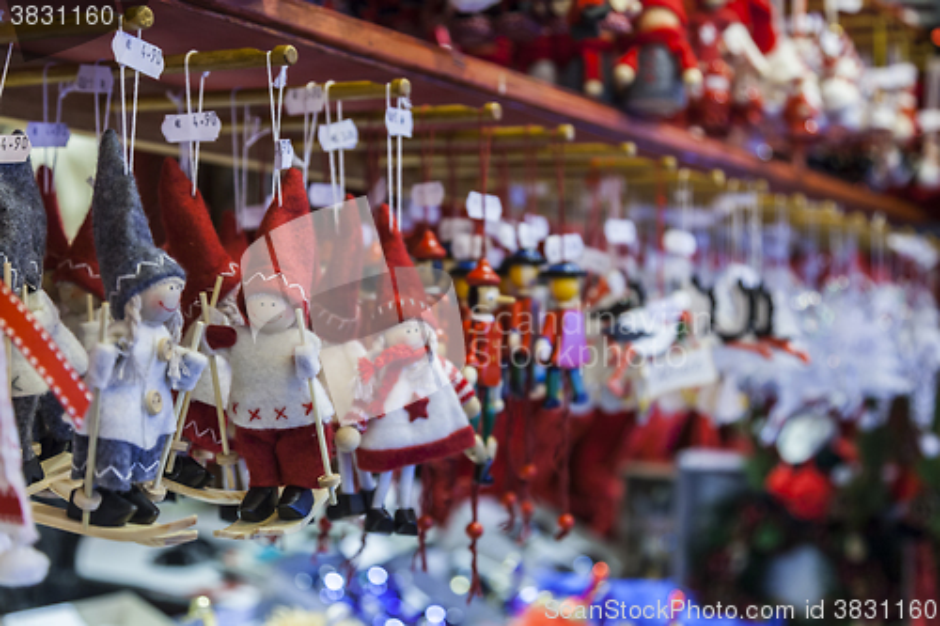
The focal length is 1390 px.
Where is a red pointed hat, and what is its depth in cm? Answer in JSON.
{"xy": [192, 239], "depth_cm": 53.5}
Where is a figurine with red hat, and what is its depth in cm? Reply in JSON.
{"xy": [277, 365], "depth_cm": 52.7}
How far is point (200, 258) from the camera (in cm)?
53.4
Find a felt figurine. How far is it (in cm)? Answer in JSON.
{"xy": [128, 352], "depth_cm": 49.2}
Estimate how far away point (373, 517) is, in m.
0.597
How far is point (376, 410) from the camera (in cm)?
56.7
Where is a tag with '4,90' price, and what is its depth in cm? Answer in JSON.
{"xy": [192, 126], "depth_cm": 53.3}
